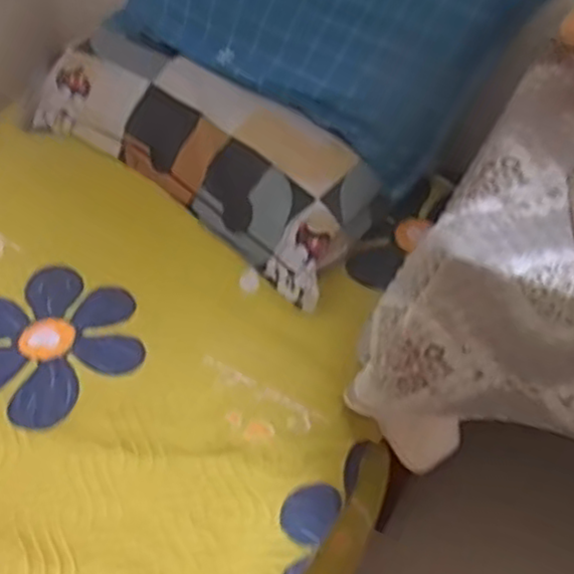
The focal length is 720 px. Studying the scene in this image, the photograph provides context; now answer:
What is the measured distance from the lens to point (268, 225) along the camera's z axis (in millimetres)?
1177

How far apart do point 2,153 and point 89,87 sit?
19.7 cm

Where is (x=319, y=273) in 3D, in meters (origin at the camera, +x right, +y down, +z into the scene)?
(0.049, -0.019, 1.166)

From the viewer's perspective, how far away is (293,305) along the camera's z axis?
1.144 metres

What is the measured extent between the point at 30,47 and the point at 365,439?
3.983 ft

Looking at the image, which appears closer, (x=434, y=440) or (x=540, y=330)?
(x=540, y=330)

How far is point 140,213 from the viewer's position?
1232 millimetres

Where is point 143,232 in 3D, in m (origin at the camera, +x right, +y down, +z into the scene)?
(-0.244, -0.092, 1.208)

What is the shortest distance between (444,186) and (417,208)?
0.056 meters

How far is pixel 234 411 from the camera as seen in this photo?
1019 millimetres

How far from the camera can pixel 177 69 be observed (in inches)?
50.96

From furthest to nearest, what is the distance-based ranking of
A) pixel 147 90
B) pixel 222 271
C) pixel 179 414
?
pixel 147 90 > pixel 222 271 > pixel 179 414

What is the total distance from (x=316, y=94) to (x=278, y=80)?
0.228 ft

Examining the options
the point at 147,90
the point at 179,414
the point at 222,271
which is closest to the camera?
the point at 179,414

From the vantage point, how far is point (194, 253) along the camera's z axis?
1192 millimetres

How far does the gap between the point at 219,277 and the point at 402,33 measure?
0.484 m

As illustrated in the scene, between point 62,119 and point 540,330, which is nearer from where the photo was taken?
point 540,330

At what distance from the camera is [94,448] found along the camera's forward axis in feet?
3.184

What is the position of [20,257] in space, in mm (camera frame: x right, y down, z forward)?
(-440, -49, 1154)

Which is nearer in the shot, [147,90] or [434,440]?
[434,440]

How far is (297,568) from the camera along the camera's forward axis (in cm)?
90.8

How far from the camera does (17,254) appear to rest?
115.8cm

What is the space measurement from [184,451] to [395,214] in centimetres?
56.7
